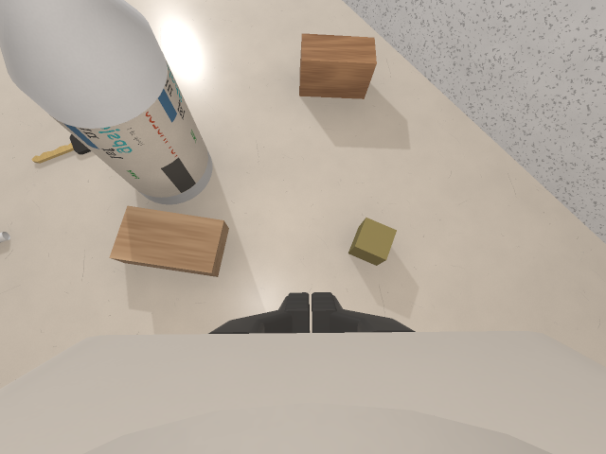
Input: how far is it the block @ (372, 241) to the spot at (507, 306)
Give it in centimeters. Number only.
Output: 11.8
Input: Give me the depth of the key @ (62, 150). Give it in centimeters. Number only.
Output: 23.8
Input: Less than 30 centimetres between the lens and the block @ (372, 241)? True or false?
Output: true
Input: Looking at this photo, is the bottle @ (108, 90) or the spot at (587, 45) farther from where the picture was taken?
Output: spot at (587, 45)
